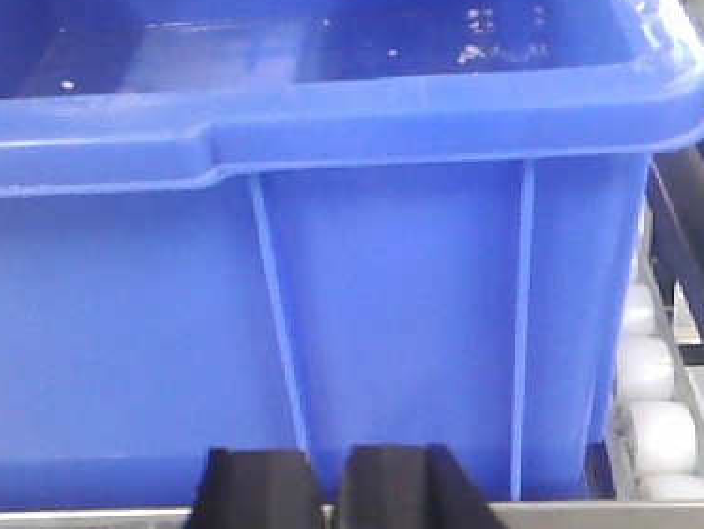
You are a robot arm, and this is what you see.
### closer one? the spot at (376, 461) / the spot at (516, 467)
The spot at (376, 461)

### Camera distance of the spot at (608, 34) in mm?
About 251 millimetres

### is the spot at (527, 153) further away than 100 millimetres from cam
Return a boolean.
True

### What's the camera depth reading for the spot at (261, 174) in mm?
About 230 millimetres

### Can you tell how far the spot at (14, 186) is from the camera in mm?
About 220 millimetres

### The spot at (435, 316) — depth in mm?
About 268 millimetres

